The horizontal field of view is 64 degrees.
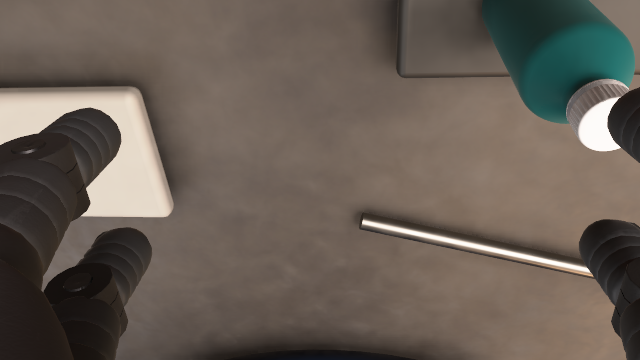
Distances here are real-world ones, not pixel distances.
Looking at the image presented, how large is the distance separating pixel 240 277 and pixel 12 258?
598mm

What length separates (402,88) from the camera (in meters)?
0.48

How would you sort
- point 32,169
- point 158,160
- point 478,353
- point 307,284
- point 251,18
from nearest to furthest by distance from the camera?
point 32,169 → point 251,18 → point 158,160 → point 307,284 → point 478,353

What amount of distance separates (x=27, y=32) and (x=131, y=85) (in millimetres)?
103

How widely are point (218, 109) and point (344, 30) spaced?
151 millimetres

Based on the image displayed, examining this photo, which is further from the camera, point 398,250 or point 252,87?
point 398,250

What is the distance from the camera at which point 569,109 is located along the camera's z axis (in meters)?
0.25

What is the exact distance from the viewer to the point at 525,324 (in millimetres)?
672

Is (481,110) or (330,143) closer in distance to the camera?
(481,110)

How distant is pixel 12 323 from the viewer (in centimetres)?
6.0

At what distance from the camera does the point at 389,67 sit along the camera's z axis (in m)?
0.47

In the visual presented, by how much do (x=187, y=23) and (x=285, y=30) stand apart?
0.09 m

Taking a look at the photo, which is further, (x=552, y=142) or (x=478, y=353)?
(x=478, y=353)

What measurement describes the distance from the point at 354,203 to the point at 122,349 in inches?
18.45

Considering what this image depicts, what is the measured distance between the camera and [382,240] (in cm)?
60.2

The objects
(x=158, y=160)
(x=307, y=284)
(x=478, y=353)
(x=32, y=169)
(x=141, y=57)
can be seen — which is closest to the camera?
(x=32, y=169)

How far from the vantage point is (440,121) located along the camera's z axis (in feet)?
1.64

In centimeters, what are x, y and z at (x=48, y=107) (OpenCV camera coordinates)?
(-25.8, -6.9, 48.3)

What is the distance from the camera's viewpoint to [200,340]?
754 mm

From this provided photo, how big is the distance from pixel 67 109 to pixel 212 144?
0.463 ft

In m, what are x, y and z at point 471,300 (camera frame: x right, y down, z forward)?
(0.195, 0.155, 0.652)

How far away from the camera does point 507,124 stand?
496 mm

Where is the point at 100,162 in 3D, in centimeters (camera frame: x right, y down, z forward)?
(-5.2, -0.4, 12.1)
